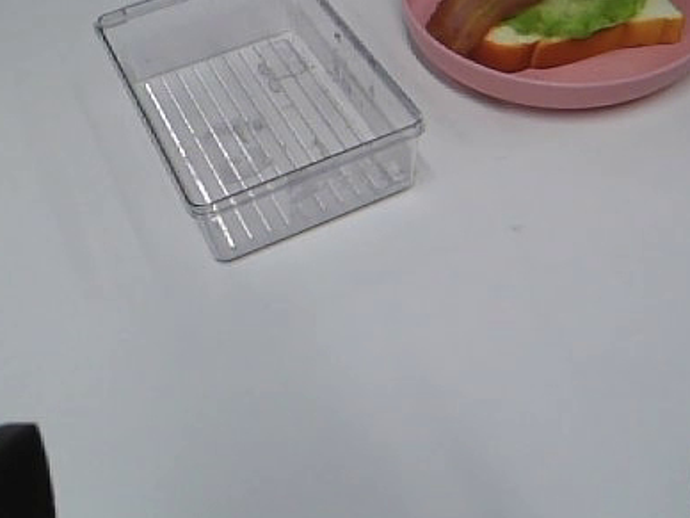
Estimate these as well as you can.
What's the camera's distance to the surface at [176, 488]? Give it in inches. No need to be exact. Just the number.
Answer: 15
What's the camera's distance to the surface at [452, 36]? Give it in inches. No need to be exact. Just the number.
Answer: 22
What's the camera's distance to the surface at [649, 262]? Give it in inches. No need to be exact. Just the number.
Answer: 18
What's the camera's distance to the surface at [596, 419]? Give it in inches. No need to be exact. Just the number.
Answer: 16
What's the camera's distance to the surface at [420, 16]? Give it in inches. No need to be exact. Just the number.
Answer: 23
